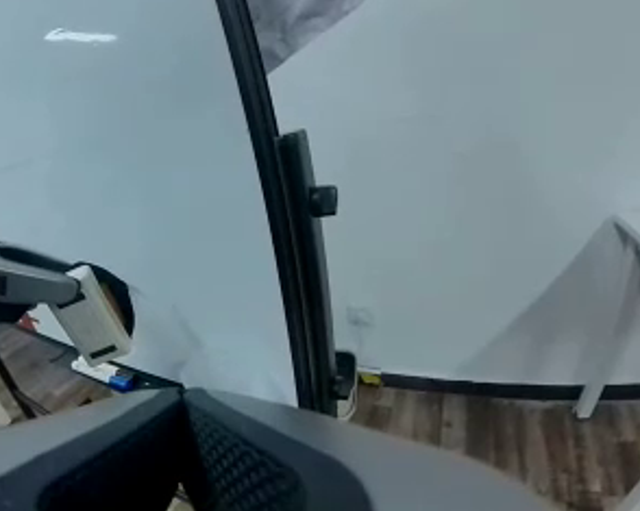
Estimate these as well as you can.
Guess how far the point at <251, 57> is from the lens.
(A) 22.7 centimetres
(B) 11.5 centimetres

A

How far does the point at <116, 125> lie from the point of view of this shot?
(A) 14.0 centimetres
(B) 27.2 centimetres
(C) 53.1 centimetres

B

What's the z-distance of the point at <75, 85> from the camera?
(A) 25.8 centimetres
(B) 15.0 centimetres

A

